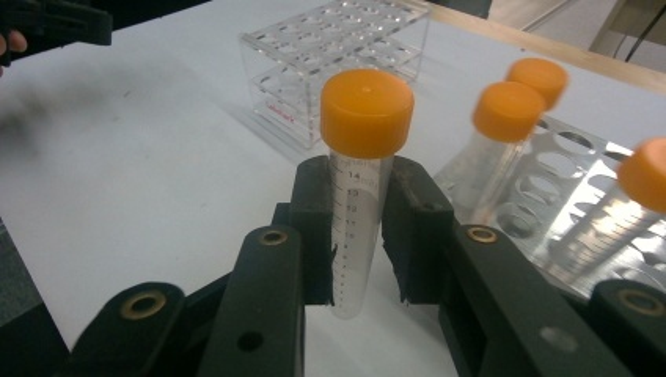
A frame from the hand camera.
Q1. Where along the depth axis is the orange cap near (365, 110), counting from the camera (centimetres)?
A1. roughly 6.6 cm

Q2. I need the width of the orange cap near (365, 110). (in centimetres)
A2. roughly 1.9 cm

